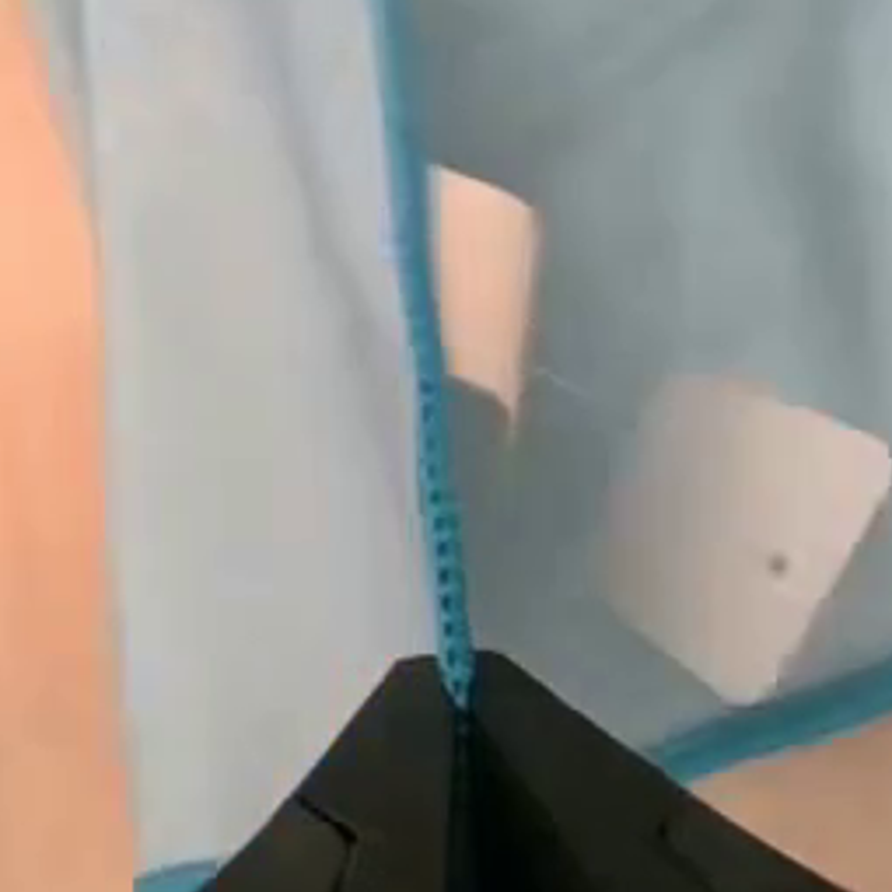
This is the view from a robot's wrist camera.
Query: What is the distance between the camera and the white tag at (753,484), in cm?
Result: 16.6
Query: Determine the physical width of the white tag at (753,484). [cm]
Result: 3.4
